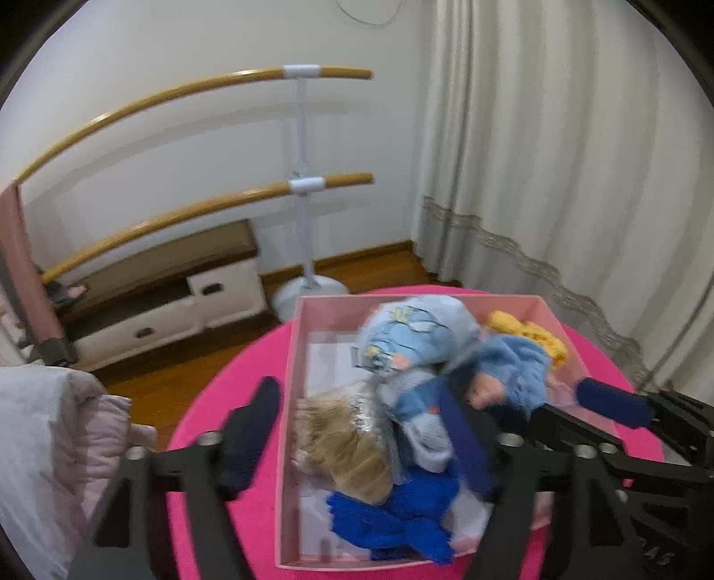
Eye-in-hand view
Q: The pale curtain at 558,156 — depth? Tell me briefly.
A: Along the camera's viewing axis, the pale curtain at 558,156 is 71.6 cm out.
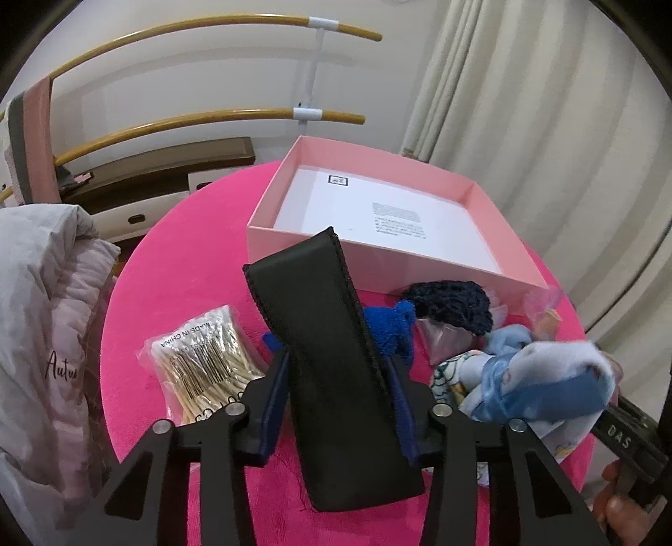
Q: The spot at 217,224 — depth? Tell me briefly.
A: Along the camera's viewing axis, the spot at 217,224 is 32.8 cm out.
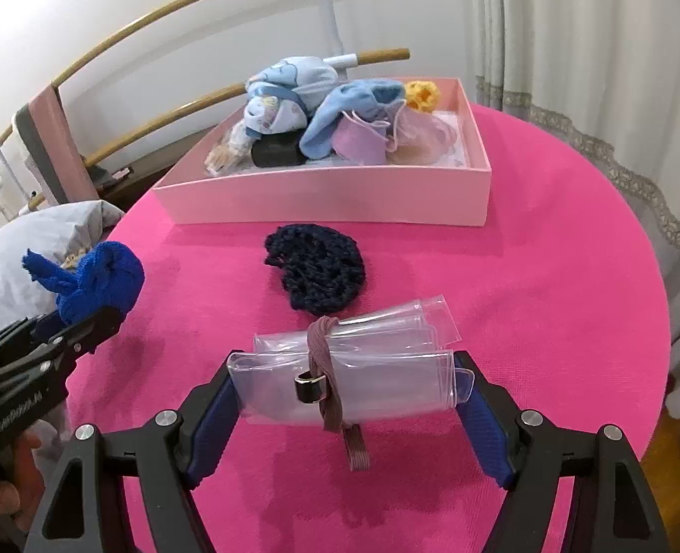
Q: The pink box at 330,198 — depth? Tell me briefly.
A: Along the camera's viewing axis, the pink box at 330,198 is 22.0 cm out.
